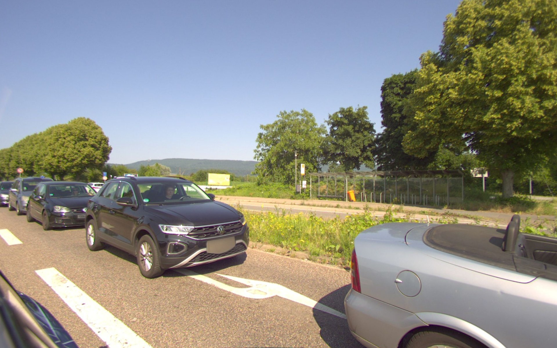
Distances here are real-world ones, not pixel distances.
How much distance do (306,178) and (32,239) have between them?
27953 mm

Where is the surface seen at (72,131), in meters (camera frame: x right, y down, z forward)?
(-47.32, -9.44, 67.99)

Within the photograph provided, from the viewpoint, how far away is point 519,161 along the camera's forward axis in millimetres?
18664

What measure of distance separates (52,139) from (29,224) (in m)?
72.6

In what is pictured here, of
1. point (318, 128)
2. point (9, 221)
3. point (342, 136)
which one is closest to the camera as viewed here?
point (9, 221)

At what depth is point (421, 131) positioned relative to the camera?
68.3 feet

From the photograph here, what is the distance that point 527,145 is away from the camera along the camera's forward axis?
17.9 meters

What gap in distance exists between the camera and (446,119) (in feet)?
62.8

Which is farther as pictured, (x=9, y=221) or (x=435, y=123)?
(x=435, y=123)

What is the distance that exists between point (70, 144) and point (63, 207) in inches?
2773

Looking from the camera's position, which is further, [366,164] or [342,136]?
[342,136]

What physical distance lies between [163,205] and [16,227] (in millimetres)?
7781

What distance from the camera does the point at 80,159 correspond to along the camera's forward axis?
66210mm

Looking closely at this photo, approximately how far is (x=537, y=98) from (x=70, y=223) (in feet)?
67.4

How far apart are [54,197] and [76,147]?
68.9 meters

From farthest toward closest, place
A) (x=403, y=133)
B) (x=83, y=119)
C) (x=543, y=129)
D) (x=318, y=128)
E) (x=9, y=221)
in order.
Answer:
(x=83, y=119) → (x=318, y=128) → (x=403, y=133) → (x=543, y=129) → (x=9, y=221)

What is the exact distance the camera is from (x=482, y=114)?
15.6 metres

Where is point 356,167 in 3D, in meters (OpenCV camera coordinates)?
(10.37, -0.69, 36.45)

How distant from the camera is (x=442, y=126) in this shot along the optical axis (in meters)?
19.2

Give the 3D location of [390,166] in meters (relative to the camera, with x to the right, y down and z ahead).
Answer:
(15.58, -0.86, 38.71)

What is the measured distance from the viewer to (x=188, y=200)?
6.48m

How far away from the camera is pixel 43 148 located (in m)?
77.7

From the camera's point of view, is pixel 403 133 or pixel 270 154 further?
pixel 270 154
